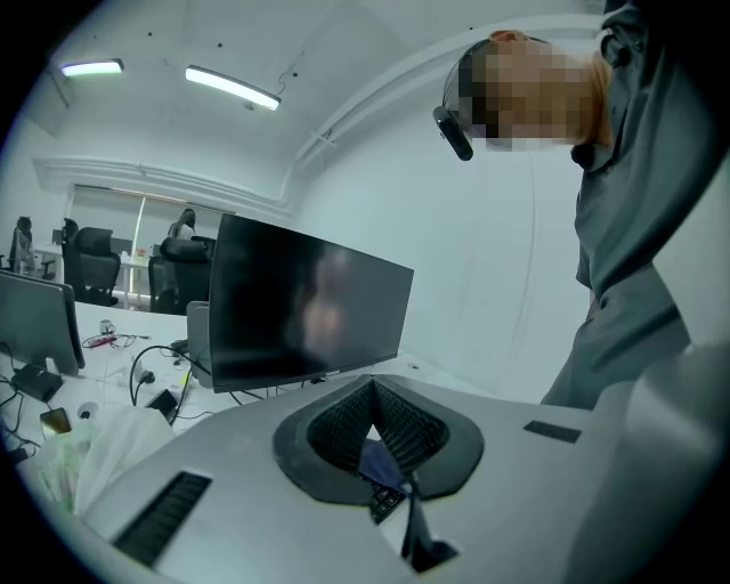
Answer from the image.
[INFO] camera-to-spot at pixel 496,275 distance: 0.73 metres
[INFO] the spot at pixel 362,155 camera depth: 1.70 metres
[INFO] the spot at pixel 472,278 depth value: 0.81 metres
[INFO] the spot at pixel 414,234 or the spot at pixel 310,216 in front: The spot at pixel 414,234
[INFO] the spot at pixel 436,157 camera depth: 1.02 metres
